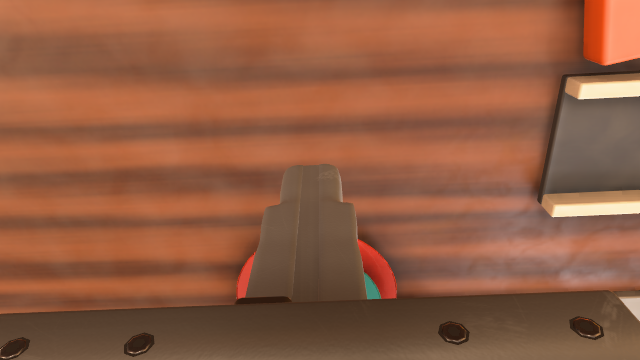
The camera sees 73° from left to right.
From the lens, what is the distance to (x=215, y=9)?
30.4 centimetres

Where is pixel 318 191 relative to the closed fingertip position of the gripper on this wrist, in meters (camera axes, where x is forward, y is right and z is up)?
(-0.024, 0.002, -0.001)

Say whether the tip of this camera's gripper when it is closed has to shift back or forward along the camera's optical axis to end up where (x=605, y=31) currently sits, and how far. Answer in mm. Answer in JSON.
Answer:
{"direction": "forward", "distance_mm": 122}

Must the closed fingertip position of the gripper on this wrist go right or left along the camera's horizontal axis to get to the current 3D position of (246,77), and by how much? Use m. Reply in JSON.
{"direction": "left", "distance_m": 0.053}

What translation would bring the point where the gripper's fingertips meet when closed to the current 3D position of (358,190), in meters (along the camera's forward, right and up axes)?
(0.206, 0.036, -0.006)

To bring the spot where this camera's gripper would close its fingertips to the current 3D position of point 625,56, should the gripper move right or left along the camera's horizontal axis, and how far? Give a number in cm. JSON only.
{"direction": "right", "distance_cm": 20.9}

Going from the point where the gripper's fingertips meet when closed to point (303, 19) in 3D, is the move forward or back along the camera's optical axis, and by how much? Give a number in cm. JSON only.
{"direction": "forward", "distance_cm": 14.4}

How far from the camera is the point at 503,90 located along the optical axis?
0.331 m

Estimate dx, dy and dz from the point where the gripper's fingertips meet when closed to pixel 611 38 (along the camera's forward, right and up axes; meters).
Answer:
(0.122, 0.196, 0.097)

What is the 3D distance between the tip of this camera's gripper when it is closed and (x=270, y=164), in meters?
0.199

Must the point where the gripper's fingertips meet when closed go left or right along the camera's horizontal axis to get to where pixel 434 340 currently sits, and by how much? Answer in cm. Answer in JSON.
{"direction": "right", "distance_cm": 2.1}

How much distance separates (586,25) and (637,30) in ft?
0.101

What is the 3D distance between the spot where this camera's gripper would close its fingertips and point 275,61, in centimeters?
18.4

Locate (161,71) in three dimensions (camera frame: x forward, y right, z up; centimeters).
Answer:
(32.4, -11.9, 8.1)

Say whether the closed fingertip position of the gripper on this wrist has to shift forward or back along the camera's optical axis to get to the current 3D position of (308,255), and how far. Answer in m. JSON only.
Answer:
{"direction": "back", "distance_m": 0.054}

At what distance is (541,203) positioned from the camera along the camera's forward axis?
0.367m

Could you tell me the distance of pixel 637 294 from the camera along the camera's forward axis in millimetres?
413

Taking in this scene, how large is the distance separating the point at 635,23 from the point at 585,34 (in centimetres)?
3.0

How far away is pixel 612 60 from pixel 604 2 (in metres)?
0.039

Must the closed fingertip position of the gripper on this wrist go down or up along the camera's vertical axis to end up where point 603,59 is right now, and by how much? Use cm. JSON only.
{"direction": "up", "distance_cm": 8.5}
